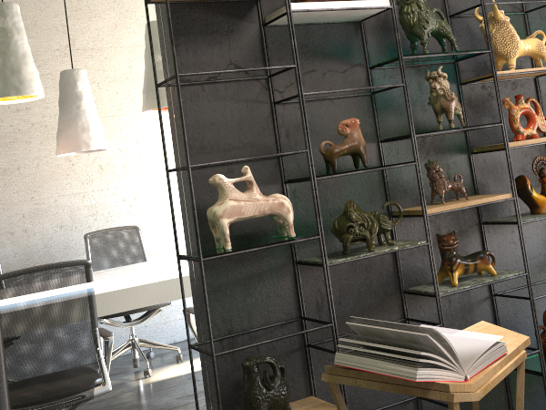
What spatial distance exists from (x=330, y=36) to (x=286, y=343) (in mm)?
1317

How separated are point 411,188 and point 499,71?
667mm

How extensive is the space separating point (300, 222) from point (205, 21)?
0.93 metres

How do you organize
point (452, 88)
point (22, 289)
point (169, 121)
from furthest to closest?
point (452, 88), point (169, 121), point (22, 289)

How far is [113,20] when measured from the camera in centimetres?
318

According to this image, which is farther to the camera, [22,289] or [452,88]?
[452,88]

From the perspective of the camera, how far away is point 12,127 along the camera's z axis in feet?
9.94

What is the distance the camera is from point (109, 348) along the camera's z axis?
3170mm

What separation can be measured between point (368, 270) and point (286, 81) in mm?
895

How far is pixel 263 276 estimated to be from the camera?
3359mm

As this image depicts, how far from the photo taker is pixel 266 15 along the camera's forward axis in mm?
3386

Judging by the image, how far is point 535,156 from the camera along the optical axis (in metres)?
3.98

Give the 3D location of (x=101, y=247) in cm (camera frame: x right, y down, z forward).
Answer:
(-65, 15, 316)

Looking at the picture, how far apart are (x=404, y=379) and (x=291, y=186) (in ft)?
3.30

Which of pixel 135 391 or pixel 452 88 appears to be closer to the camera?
pixel 135 391

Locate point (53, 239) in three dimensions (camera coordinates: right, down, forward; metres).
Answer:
(-0.81, 0.12, 3.09)

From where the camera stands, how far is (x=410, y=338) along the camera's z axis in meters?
2.74

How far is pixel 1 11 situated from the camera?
3016 millimetres

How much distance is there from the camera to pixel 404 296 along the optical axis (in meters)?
3.62

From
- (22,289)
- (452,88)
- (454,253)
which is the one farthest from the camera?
(452,88)

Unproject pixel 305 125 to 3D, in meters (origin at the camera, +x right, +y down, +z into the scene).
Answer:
(0.13, -0.31, 3.15)

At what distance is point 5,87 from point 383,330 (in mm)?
1625
